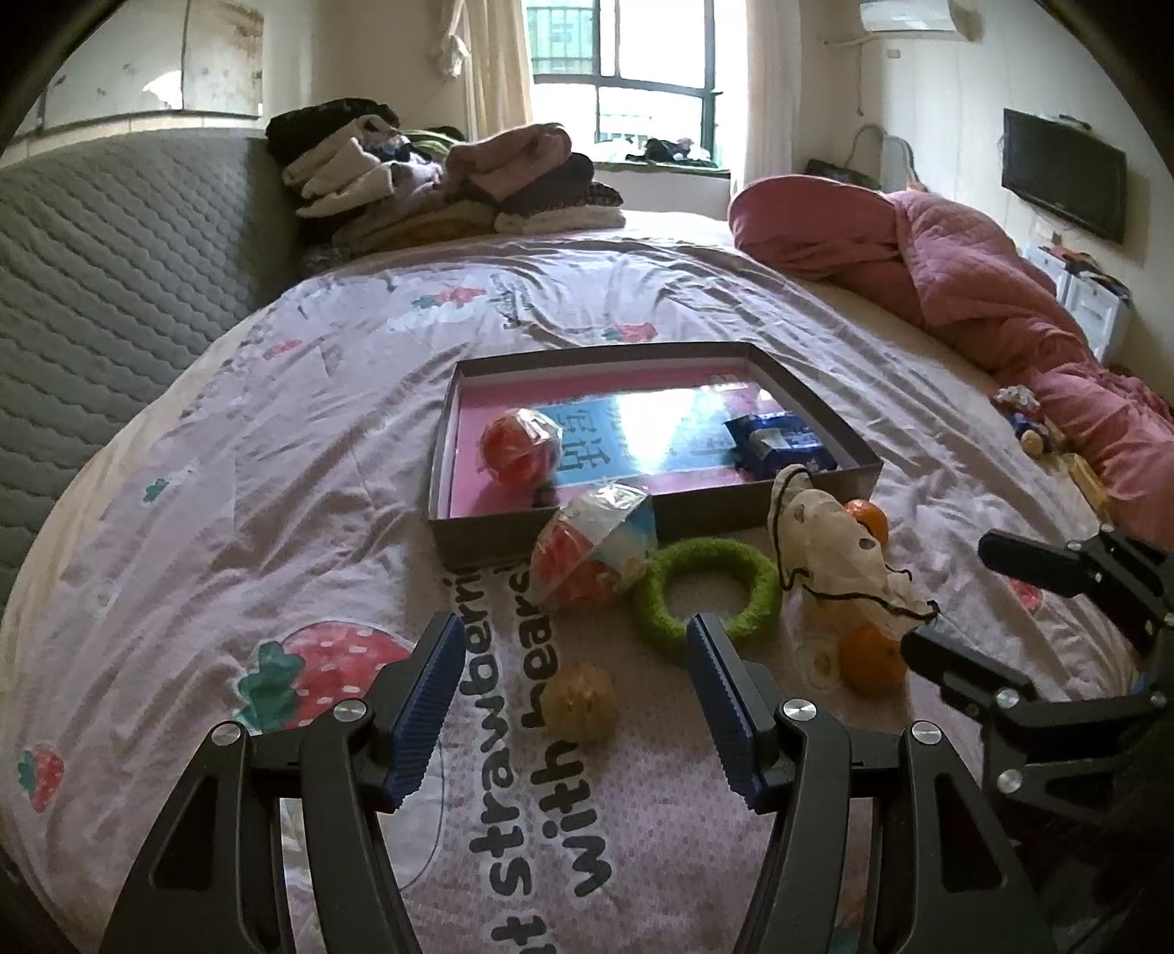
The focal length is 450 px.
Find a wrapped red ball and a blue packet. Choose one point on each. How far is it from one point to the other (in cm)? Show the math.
Wrapped red ball: pixel (518, 448), depth ≈ 26.1 cm
Blue packet: pixel (778, 441), depth ≈ 29.5 cm
Offset across the image ≈ 17.6 cm
Depth offset = 29.5 - 26.1 = 3.4 cm
Straight-line distance = √(offset across the image² + depth offset²) = √(17.6² + 3.4²) = 17.9 cm
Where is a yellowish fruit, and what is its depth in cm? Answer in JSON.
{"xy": [580, 701], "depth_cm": 16.9}
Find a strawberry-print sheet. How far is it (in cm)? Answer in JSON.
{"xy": [257, 478], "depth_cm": 31.2}
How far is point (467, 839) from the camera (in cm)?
14.2
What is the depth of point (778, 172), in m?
2.19
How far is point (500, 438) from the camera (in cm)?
26.4
